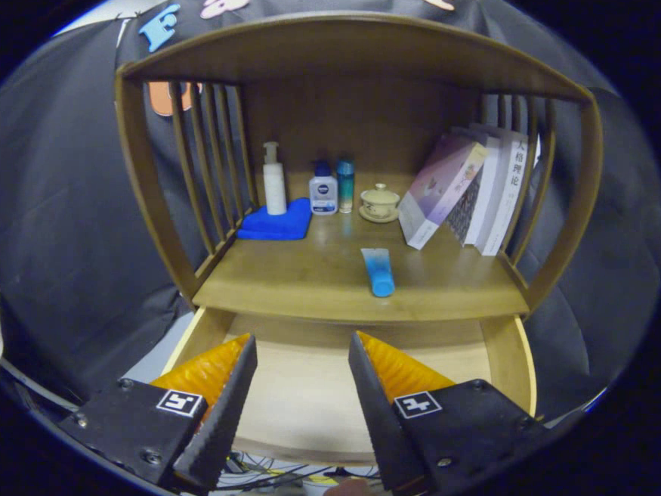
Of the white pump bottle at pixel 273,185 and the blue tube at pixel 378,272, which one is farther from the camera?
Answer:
the white pump bottle
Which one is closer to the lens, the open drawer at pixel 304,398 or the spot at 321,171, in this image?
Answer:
the open drawer at pixel 304,398
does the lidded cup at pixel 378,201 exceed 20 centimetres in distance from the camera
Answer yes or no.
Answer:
yes
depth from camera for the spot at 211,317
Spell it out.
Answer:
thirty-four centimetres
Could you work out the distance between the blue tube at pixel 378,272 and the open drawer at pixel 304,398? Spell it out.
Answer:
twenty-five centimetres
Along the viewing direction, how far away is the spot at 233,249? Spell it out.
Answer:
forty-four centimetres
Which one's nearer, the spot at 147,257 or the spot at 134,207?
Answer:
the spot at 134,207
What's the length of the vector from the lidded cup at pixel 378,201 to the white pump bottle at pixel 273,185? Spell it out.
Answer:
twenty-three centimetres
